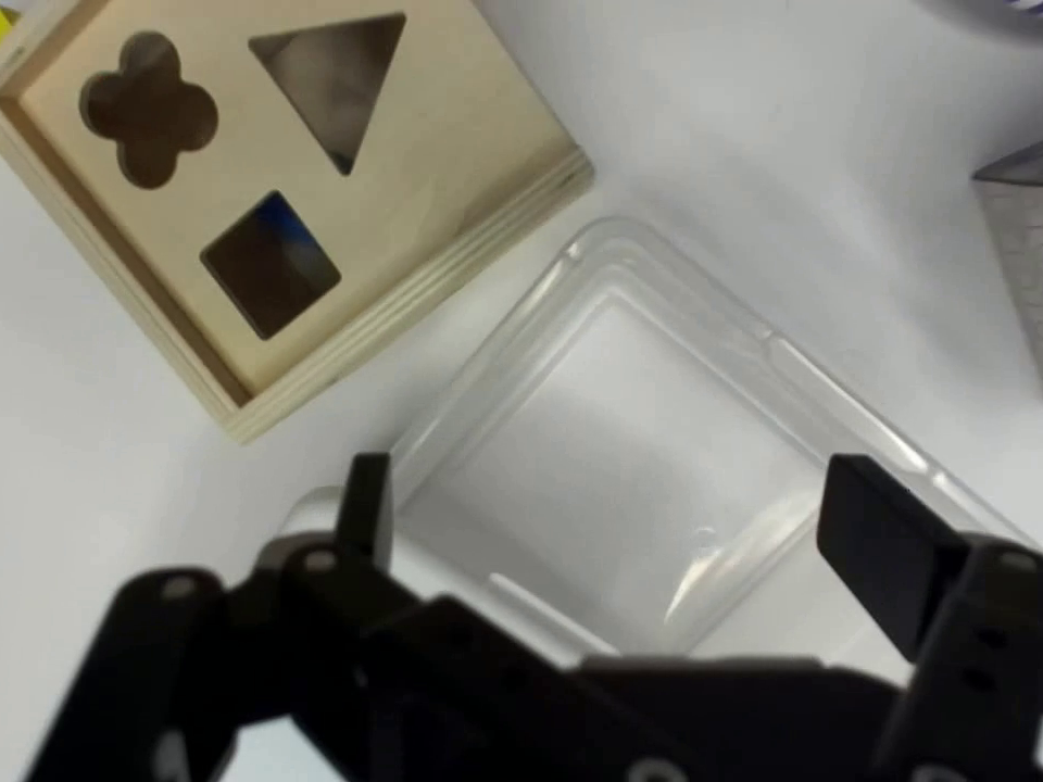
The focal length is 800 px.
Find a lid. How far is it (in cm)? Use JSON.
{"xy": [613, 457], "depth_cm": 38.4}
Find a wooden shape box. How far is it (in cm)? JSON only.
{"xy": [279, 226], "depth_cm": 25.1}
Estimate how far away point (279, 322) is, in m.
0.260
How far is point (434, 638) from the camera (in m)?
0.092
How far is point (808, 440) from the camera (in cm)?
36.7
